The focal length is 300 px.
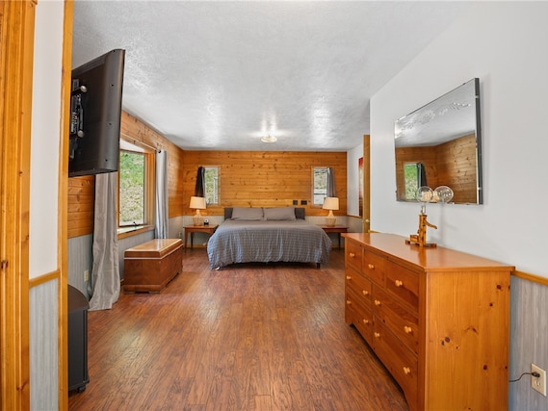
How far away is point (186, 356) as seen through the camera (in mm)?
2110

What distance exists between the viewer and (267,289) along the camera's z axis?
374 centimetres

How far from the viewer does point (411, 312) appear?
61.5 inches

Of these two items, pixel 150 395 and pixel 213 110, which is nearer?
pixel 150 395

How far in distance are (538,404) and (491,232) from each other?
0.79m

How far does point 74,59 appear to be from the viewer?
229cm

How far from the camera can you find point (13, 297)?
106 centimetres

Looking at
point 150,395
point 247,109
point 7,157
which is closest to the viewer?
point 7,157

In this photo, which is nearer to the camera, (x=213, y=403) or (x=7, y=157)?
(x=7, y=157)

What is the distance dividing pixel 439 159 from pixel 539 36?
840mm

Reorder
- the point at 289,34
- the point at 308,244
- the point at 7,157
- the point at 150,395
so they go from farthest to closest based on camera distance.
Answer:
the point at 308,244
the point at 289,34
the point at 150,395
the point at 7,157

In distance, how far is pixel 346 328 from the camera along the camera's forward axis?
2600 millimetres

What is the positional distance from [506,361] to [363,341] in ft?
3.45

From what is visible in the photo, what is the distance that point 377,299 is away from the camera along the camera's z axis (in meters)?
2.02

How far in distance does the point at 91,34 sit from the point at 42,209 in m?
1.43

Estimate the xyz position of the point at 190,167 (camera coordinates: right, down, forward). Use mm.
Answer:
(-1971, -883, 6979)

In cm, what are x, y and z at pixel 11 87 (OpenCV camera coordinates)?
(-94, -42, 104)

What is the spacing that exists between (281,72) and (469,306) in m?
2.21

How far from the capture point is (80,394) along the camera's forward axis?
1.69 m

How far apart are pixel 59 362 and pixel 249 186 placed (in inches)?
232

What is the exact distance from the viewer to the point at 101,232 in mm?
3230

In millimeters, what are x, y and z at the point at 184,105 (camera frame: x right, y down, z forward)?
(-1080, -1207, 3577)
